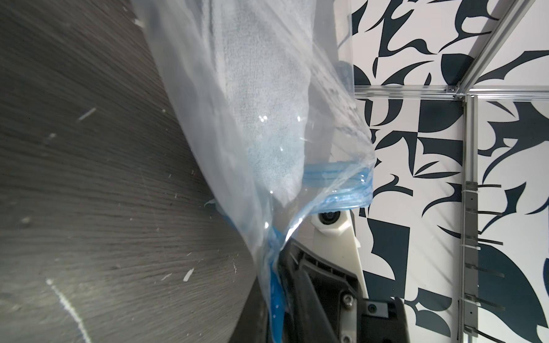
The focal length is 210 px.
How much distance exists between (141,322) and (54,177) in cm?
10.8

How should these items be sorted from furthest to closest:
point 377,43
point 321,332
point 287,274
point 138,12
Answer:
point 377,43 > point 138,12 > point 287,274 > point 321,332

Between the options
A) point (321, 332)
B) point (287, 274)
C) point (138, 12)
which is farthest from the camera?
point (138, 12)

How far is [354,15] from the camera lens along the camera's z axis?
588 millimetres

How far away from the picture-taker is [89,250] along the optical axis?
11.3 cm

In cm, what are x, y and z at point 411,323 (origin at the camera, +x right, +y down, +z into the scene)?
(41.2, 42.7, 62.4)

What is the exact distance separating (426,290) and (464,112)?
57.6 centimetres

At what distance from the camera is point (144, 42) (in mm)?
124

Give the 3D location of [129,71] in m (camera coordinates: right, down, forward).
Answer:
(-0.083, -0.054, 0.119)

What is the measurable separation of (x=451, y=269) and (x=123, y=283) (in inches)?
32.42

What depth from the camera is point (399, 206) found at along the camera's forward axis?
71.7cm

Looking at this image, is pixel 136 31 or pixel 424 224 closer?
pixel 136 31

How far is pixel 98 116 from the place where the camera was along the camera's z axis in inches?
4.30

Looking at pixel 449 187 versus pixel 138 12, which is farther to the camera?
pixel 449 187

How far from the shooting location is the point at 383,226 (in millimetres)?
720

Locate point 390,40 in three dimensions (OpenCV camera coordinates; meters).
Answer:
(0.364, -0.384, 0.635)

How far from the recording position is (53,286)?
0.102 m

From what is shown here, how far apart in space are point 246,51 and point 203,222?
139mm

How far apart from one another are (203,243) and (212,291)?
6.0cm

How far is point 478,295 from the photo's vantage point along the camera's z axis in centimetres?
58.4

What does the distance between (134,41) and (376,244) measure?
0.794m

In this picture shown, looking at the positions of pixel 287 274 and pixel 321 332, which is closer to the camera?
pixel 321 332

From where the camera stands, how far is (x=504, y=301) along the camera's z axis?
0.565m
